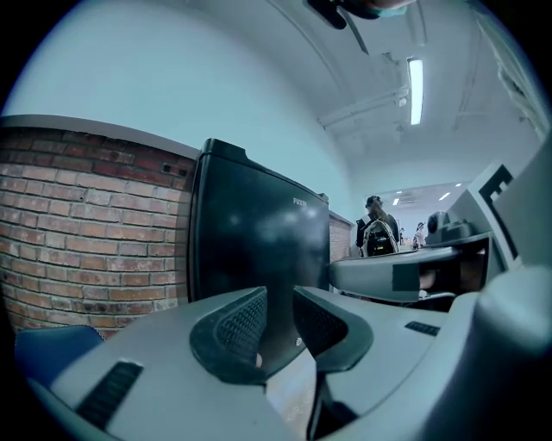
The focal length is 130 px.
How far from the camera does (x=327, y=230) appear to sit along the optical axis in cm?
41.0

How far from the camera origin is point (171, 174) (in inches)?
18.44

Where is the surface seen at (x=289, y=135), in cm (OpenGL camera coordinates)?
(9.6, 70.8, -95.5)

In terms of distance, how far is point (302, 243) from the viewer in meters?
0.304

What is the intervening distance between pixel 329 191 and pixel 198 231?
160.1cm

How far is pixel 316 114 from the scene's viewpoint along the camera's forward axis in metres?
1.567

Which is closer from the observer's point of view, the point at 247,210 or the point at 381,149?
the point at 247,210

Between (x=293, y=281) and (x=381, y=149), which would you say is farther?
(x=381, y=149)

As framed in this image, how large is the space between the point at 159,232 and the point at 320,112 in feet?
7.567

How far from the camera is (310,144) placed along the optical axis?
1231 millimetres

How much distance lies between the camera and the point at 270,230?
23.5 cm

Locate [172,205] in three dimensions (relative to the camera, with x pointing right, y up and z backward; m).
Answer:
(-0.454, 0.070, -0.474)

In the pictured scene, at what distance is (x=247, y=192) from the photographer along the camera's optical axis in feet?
0.675

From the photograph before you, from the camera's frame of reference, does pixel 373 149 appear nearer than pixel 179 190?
No

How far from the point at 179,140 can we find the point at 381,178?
344.1 cm

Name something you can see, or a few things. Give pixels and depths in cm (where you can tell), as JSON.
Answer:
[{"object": "fridge", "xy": [260, 242], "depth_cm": 21.8}, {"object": "strip light", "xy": [414, 80]}]

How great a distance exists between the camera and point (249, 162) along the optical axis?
21.0 cm

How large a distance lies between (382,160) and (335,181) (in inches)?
70.77
